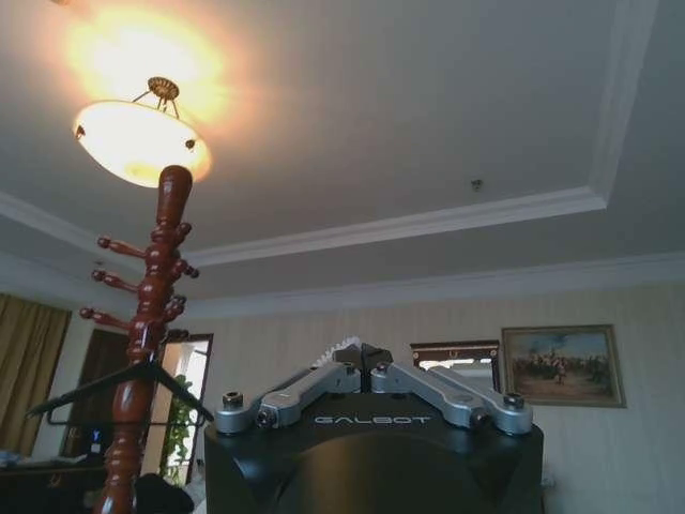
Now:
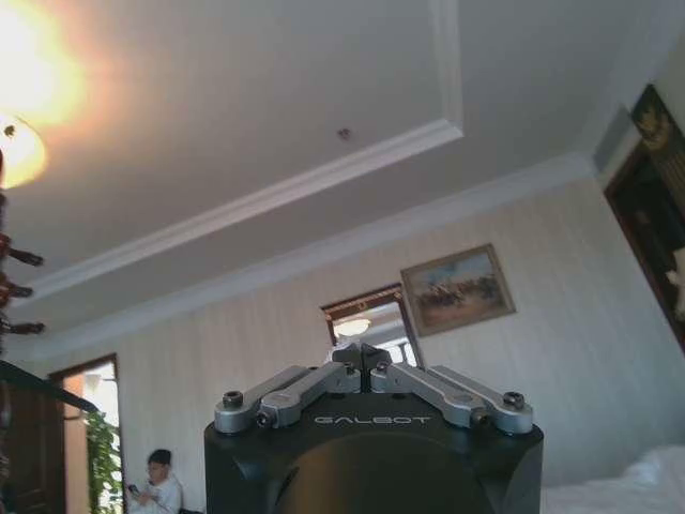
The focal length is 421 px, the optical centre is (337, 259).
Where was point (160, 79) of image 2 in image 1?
[316, 112]
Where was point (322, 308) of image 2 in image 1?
[412, 346]
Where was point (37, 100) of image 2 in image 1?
[212, 115]
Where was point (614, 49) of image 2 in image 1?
out of view
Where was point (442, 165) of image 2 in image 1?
[574, 232]
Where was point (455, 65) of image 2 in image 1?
[617, 139]
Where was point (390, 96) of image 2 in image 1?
[534, 157]
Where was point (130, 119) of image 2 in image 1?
[281, 141]
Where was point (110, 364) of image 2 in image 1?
[206, 342]
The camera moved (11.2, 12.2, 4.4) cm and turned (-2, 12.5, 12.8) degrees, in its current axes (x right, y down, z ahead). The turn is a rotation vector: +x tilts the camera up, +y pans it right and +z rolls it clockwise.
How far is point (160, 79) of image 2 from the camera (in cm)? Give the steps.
In image 1: (316, 112)
Lens distortion: small
With the camera's turn undone = (316, 112) rotated by (2, -12.5, -12.8) degrees = (185, 108)
Parallax in y = 108 − 79 = 29 px
Pixels from centre = 108 − 259 = -151 px
Depth = (focal length × move down − pixels from centre × move ahead) ÷ parallax = (421 × 12.2 − (-151) × 4.4) ÷ 29 = (5136.2 − (-664.4)) ÷ 29 = 5800.6 ÷ 29 = 200.0 cm
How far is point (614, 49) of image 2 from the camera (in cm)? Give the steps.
In image 1: out of view, so can't triangulate
Depth ≈ 238.3 cm
